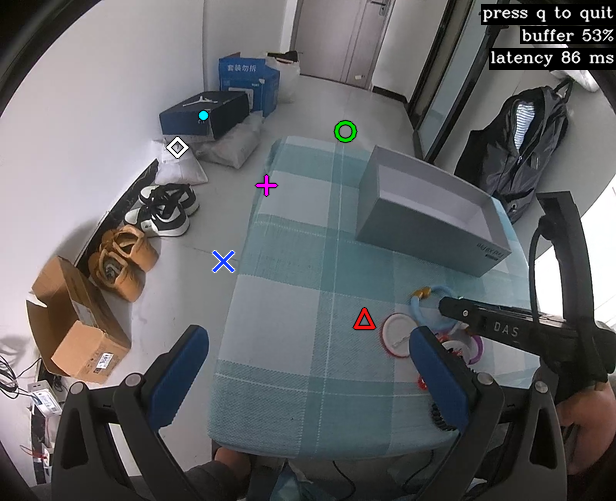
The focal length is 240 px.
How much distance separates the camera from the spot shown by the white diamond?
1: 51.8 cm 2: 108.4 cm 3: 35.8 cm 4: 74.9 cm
4

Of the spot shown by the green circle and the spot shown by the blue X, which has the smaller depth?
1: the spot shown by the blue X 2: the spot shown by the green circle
1

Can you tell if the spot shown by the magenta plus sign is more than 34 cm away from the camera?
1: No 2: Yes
1

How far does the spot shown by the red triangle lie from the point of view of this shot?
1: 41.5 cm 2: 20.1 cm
2

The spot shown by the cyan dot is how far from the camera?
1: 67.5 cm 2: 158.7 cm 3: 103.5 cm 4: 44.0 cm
1

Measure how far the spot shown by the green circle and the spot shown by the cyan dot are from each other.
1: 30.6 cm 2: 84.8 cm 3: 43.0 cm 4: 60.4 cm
2

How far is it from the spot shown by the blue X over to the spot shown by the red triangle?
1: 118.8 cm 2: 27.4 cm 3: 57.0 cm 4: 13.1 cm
3

